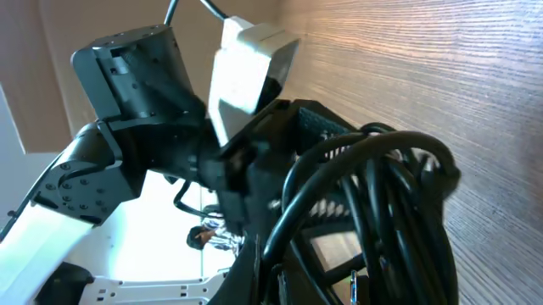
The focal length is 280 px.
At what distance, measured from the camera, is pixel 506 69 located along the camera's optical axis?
0.185 metres

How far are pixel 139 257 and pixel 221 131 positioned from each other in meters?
3.041

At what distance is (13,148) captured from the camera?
2163 mm

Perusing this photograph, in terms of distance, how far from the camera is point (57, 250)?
10.08 inches

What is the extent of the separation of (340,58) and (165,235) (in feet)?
8.821

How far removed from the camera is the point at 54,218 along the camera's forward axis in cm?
23.4

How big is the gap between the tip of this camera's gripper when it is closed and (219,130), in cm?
9.8

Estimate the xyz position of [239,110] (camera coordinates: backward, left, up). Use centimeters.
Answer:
(-17.1, 1.8, 2.6)

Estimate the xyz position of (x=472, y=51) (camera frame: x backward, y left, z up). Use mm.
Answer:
(-209, -156, 77)

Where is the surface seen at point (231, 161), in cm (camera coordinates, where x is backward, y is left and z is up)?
(-17.2, 2.3, -0.6)

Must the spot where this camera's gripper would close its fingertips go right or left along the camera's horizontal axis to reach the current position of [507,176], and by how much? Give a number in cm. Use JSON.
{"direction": "right", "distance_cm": 16.3}

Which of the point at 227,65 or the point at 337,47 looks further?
the point at 337,47

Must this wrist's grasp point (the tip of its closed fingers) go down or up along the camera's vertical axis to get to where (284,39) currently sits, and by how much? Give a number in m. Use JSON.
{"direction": "up", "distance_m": 0.100}

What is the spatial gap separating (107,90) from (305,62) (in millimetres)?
424

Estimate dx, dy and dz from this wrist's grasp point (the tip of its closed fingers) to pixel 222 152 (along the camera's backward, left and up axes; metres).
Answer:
(-0.080, 0.029, 0.034)

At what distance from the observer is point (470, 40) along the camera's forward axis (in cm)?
21.0

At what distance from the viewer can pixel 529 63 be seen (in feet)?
0.566

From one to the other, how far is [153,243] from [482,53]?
2959mm

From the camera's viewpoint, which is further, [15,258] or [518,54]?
[15,258]

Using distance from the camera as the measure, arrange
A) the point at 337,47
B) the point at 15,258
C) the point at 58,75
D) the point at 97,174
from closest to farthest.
the point at 97,174 < the point at 15,258 < the point at 337,47 < the point at 58,75

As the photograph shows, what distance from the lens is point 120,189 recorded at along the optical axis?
0.718 feet

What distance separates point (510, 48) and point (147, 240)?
9.737ft

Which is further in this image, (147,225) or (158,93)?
(147,225)

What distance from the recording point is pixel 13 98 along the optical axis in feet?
2.449

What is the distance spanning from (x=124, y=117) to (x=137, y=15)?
0.635 meters

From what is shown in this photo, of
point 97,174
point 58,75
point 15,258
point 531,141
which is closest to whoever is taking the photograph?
point 531,141

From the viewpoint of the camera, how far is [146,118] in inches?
8.04
